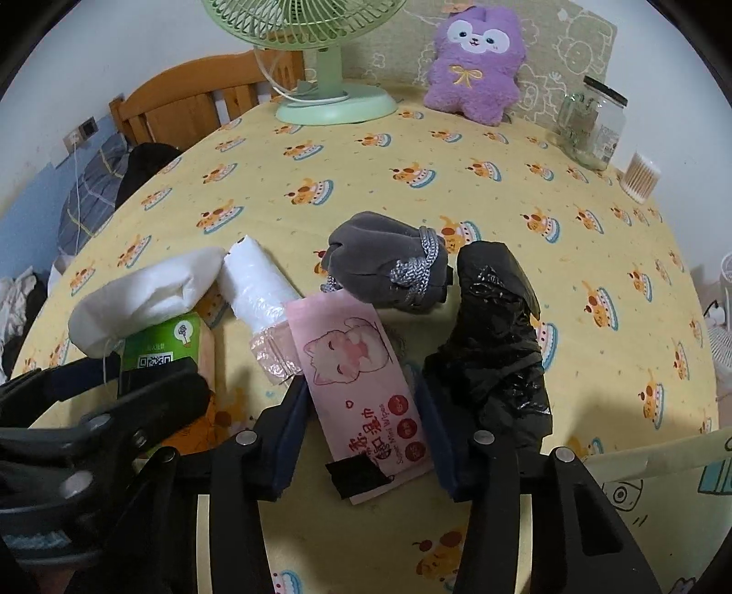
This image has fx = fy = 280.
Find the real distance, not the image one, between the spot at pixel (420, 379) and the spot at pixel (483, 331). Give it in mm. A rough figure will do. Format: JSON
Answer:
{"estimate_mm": 33}
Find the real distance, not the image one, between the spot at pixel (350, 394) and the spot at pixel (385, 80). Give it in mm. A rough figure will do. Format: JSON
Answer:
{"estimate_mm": 543}
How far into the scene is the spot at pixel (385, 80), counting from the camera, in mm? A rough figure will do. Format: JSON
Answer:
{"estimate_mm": 389}
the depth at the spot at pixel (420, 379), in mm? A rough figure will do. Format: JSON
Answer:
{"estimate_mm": 117}
